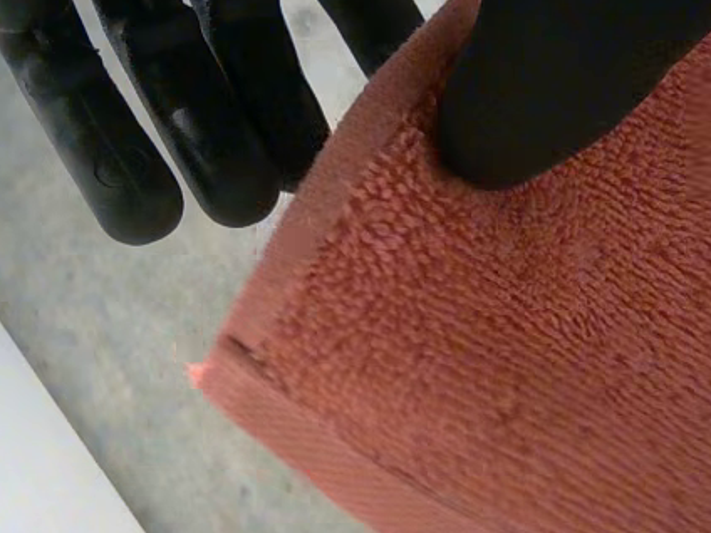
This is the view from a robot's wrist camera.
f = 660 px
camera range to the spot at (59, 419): 71.3 cm
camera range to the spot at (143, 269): 76.0 cm
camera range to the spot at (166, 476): 66.5 cm
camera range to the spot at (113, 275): 77.3 cm
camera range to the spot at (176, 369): 70.2 cm
